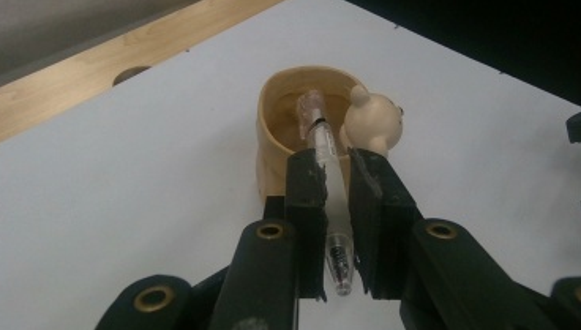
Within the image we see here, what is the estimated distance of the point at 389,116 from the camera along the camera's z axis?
0.154 meters

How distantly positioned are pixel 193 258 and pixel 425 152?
0.644 feet

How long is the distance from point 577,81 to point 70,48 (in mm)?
1562

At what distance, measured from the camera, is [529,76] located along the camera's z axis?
1.321 ft

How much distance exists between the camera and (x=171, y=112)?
0.967 ft

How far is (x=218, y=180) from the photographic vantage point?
253 millimetres

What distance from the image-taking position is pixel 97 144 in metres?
0.271

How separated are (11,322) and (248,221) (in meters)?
0.141

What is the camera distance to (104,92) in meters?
0.308

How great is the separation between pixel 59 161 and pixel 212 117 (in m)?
0.119

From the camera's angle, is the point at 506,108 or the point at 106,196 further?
the point at 506,108

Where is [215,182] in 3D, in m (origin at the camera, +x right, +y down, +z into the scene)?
(-0.055, 0.013, 0.252)

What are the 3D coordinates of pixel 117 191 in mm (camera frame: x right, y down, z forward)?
(-122, 19, 245)

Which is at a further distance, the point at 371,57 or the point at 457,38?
the point at 457,38

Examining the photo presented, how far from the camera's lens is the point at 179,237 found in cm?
22.3

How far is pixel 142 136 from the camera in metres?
0.278

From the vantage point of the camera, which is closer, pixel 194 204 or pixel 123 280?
pixel 123 280
